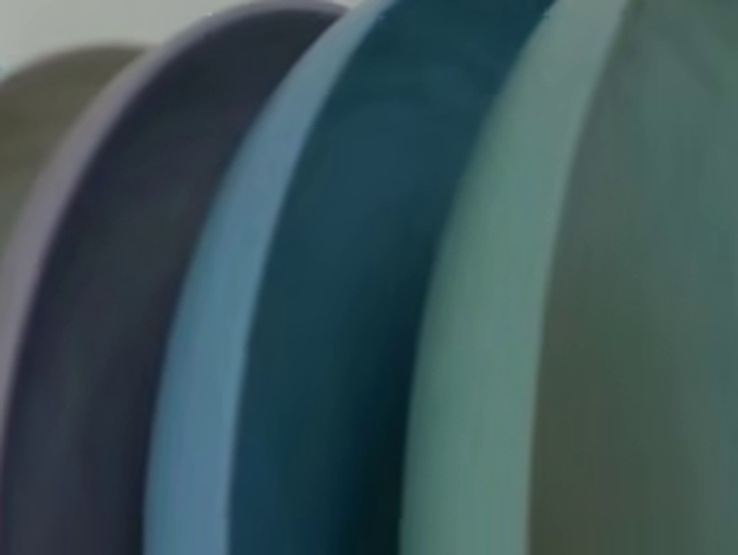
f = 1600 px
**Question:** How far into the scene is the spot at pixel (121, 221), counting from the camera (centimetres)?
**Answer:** Around 23.2 centimetres

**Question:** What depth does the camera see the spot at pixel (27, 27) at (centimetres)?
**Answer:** Around 46.0 centimetres

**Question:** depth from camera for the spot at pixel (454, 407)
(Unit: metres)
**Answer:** Around 0.187 metres

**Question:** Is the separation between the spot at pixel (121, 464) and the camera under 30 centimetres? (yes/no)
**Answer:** Yes

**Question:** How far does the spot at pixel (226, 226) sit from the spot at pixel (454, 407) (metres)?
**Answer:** Around 0.044 metres

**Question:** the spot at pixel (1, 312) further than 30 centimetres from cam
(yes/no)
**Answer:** No

